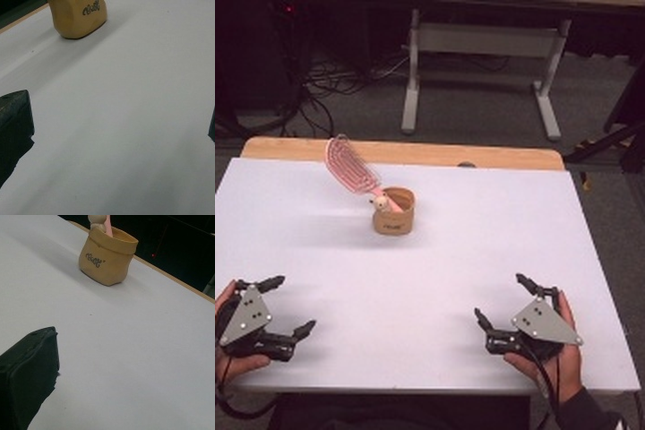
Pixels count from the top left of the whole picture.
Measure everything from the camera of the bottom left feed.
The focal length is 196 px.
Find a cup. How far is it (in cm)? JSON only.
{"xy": [108, 260], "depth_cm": 29.6}
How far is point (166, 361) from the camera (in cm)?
21.9
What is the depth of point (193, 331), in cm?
29.4
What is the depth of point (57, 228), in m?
0.488
